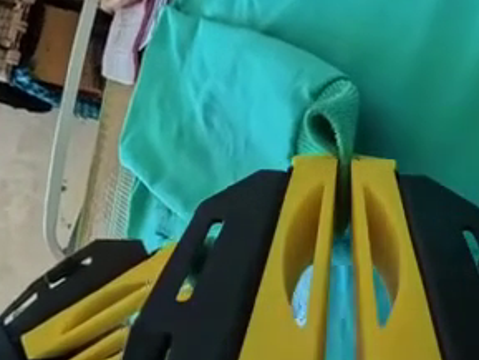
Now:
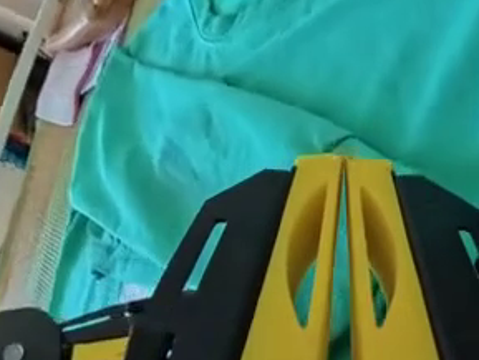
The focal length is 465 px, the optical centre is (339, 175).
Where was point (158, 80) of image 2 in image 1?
[203, 32]
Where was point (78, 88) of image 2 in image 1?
[136, 45]
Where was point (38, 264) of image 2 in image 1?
[113, 223]
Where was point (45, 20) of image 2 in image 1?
out of view
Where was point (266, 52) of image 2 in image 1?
out of view
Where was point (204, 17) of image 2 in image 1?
out of view
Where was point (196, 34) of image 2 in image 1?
out of view
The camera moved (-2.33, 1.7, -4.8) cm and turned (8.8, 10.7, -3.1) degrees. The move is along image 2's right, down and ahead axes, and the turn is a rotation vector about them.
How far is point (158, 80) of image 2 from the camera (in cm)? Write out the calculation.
Same point in image 1: (203, 32)
Lens distortion: too large to triangulate
Depth by eye ≈ 58.5 cm
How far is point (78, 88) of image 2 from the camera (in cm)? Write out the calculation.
Same point in image 1: (136, 45)
Lens distortion: too large to triangulate
Depth by eye ≈ 84.9 cm
